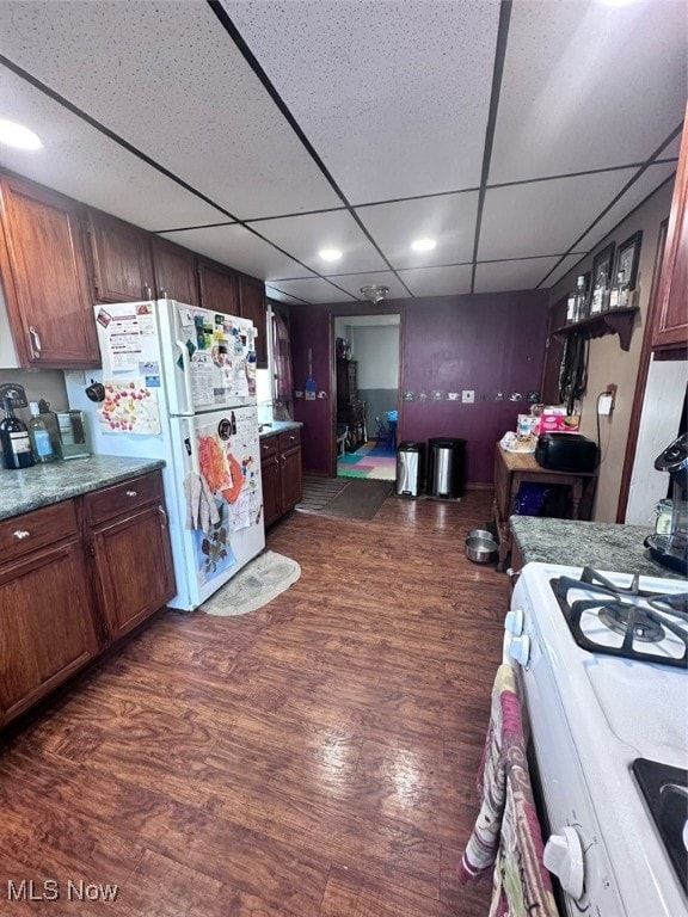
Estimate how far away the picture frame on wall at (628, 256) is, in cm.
196.0
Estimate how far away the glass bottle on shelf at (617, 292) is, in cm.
202.3
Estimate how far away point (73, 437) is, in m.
2.121
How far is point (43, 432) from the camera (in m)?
1.987
